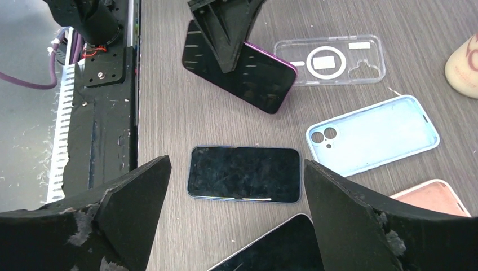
width (the light blue case seen at (385, 132)): 77 mm.
length (the light blue case seen at (385, 132)): 154 mm.
Euclidean the light blue case seen at (385, 132)–the phone seen at (236, 173): 200 mm.
the phone seen at (236, 173) z-depth: 318 mm.
